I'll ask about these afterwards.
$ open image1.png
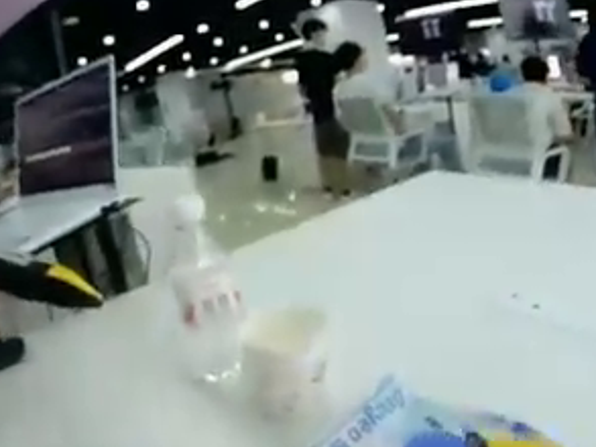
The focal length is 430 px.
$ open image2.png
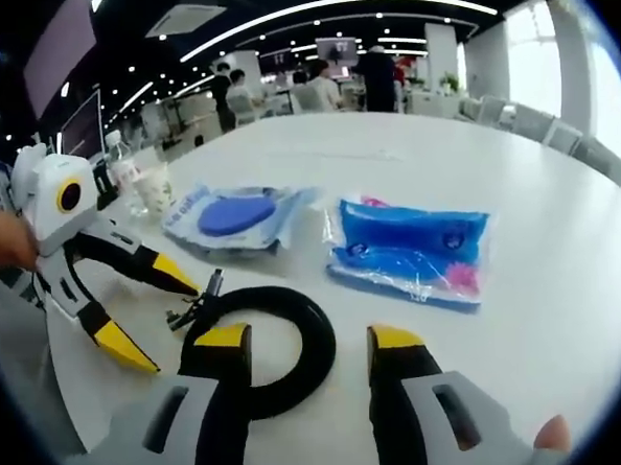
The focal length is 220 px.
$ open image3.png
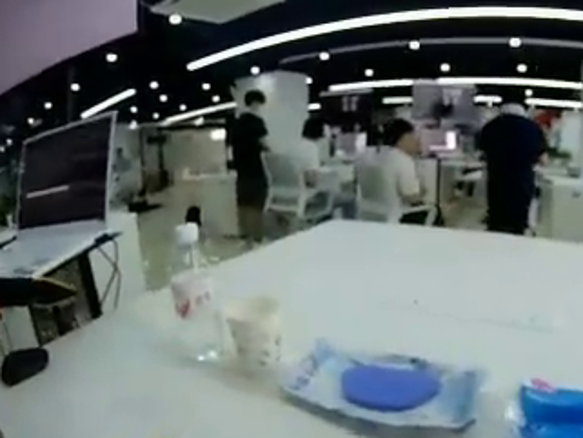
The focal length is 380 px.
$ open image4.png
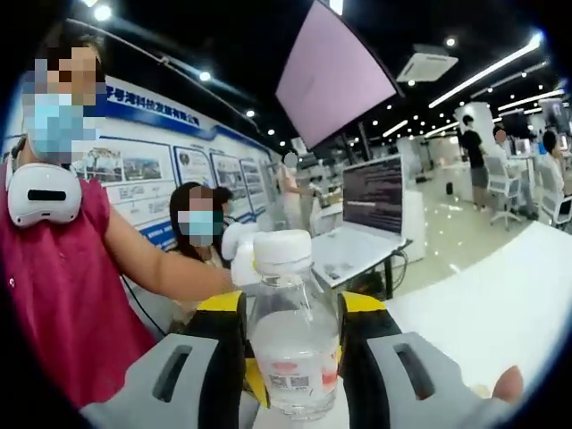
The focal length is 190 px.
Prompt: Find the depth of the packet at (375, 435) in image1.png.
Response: approximately 11.2 inches

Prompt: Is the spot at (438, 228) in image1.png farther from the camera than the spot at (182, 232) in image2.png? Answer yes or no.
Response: yes

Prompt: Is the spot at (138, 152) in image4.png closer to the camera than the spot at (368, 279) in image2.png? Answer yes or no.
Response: no

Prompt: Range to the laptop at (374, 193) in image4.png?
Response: approximately 22.5 inches

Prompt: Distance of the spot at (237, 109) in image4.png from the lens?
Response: approximately 121.8 inches

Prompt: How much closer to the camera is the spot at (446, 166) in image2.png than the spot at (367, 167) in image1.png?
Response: 120.2 inches

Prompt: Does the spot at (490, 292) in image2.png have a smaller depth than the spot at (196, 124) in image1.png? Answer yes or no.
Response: yes

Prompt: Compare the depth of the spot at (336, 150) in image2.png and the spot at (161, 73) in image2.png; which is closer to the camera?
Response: the spot at (336, 150) in image2.png

